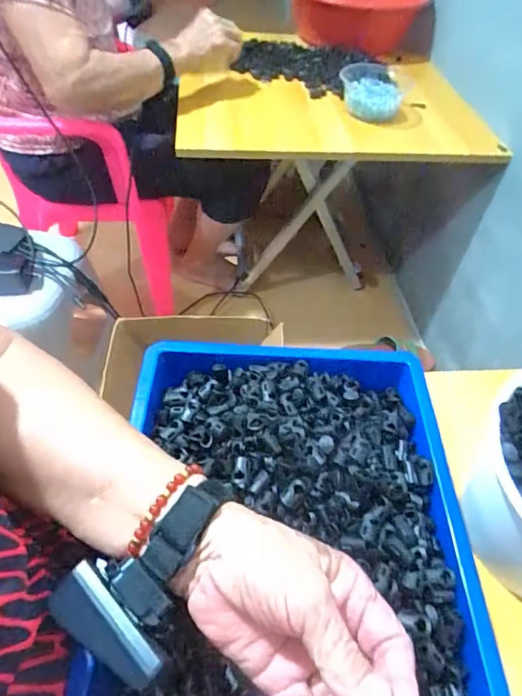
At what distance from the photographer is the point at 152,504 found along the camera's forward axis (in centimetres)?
26.1

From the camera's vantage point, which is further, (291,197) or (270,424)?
(291,197)

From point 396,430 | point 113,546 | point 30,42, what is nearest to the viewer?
point 113,546

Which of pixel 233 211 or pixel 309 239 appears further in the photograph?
pixel 309 239

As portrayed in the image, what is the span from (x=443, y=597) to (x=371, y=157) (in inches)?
28.34

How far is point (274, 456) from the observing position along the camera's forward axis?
0.329 m

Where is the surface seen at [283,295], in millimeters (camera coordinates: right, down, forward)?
(67, -159, 1352)

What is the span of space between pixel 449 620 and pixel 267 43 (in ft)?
3.937

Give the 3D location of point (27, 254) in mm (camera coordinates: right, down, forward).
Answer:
(-419, -168, 807)

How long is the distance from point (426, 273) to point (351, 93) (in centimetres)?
56.9

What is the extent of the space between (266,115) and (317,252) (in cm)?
42.0

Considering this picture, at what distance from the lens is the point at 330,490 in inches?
12.66

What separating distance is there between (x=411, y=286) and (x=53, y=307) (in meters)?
0.943

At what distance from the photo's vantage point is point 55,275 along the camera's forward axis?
825 millimetres

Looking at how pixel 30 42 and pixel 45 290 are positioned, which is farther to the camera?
pixel 45 290

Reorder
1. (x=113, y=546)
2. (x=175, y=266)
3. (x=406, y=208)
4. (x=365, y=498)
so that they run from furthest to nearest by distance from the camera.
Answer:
1. (x=175, y=266)
2. (x=406, y=208)
3. (x=365, y=498)
4. (x=113, y=546)

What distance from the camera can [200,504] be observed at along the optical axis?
253 mm

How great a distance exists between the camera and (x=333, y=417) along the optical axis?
35.8 centimetres

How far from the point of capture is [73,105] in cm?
75.4

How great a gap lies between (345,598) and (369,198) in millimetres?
978

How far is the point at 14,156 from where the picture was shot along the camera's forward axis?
2.819ft

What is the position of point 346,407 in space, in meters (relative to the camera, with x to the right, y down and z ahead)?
(0.072, 0.050, 0.375)

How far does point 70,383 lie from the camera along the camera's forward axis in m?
0.309
